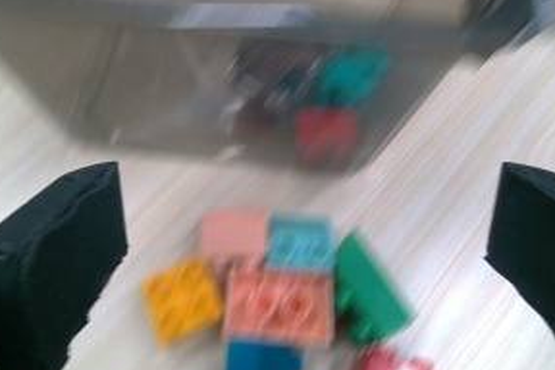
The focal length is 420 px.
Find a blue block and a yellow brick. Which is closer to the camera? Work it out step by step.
Blue block: pixel (264, 367), depth: about 17.3 cm
Yellow brick: pixel (185, 301), depth: about 19.5 cm
Comparison: 17.3 < 19.5
Closer: blue block
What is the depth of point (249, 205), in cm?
24.1
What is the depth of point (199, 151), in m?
0.243
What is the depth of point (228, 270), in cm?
20.7
